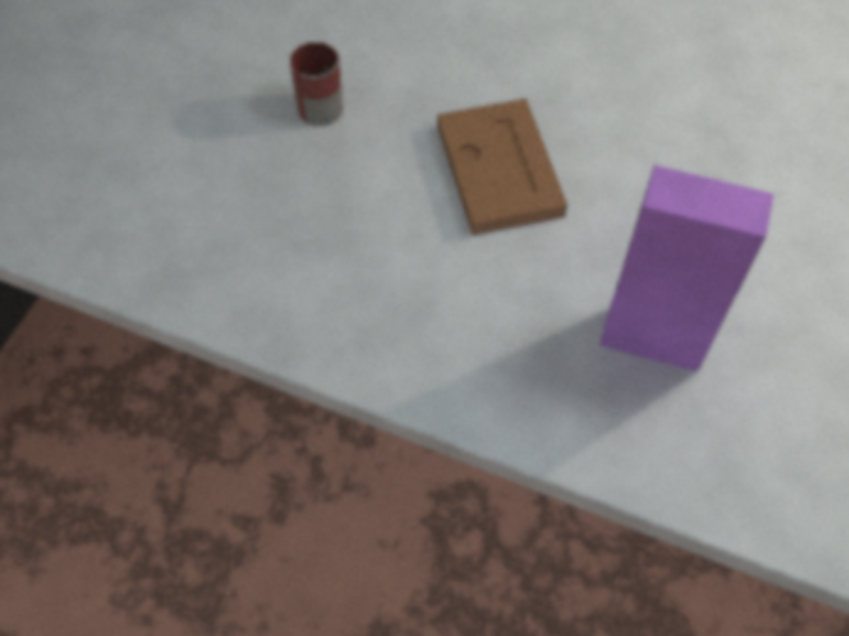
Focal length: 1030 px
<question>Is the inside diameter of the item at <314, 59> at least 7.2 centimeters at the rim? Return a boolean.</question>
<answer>false</answer>
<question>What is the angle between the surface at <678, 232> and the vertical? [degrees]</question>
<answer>approx. 0°</answer>
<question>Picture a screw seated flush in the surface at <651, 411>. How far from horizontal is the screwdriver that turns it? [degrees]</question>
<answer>approx. 90°</answer>
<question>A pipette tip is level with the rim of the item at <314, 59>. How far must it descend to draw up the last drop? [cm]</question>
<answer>approx. 7.0 centimeters</answer>
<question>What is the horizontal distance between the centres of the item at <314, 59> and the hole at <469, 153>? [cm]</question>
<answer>approx. 17.9 centimeters</answer>
